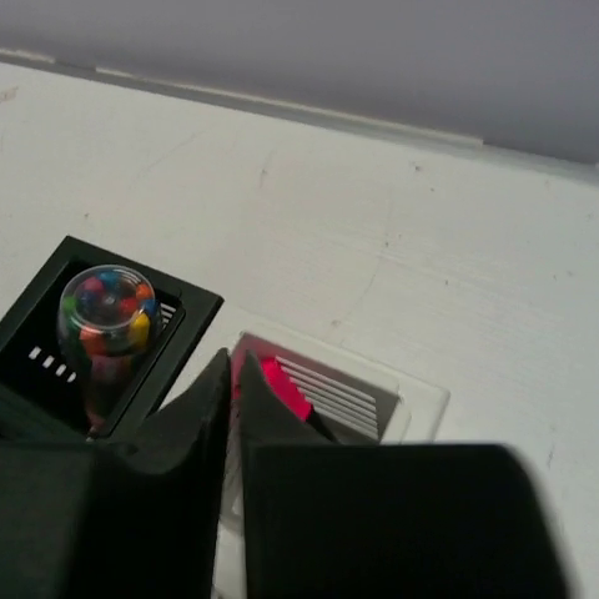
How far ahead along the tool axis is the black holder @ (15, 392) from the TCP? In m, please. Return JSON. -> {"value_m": 0.034}
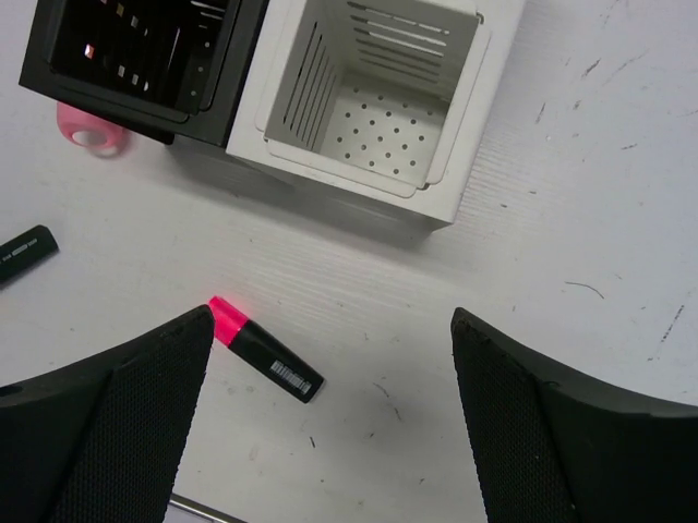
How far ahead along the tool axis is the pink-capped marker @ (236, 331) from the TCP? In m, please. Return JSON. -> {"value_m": 0.080}
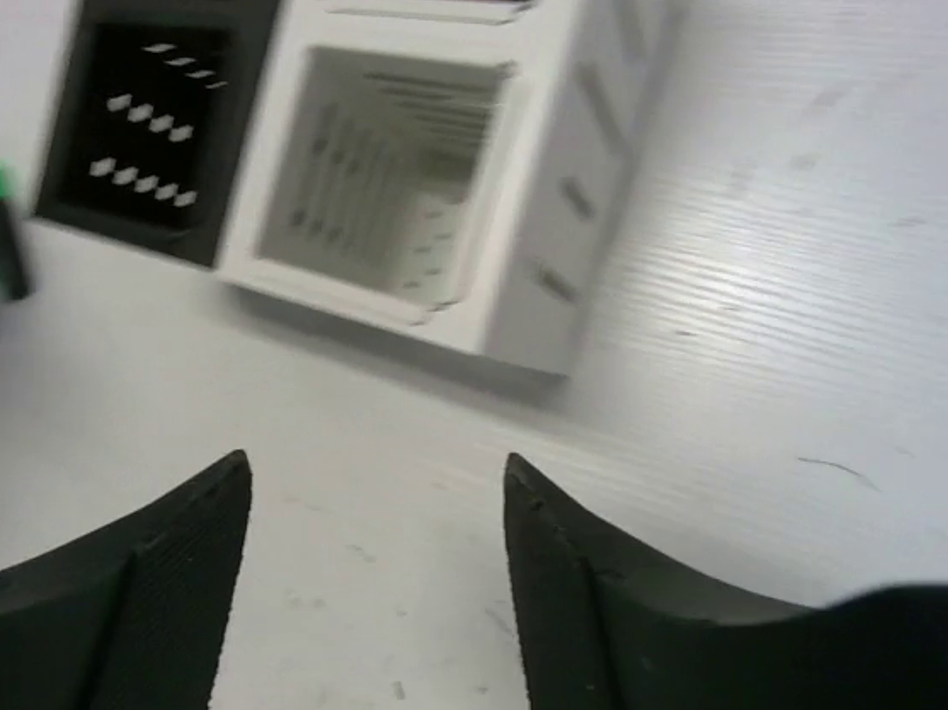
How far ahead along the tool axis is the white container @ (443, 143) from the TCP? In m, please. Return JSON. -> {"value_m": 0.191}
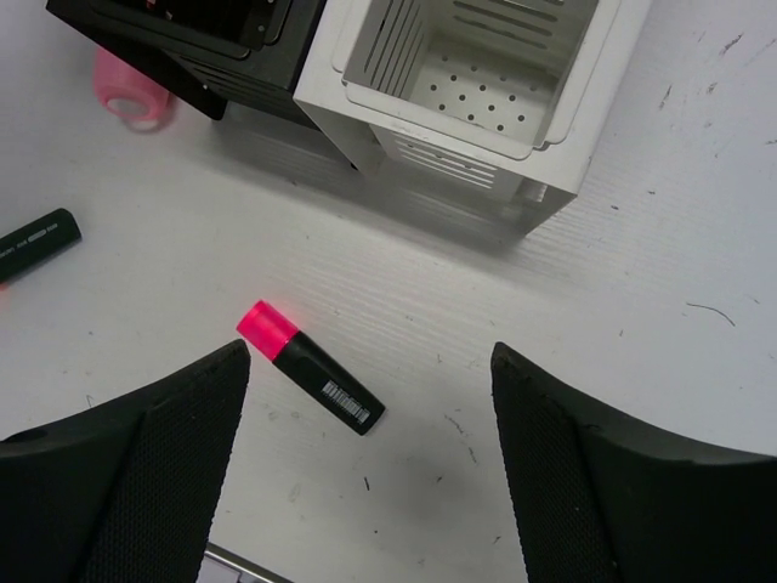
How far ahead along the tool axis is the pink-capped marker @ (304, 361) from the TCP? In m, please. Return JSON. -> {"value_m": 0.072}
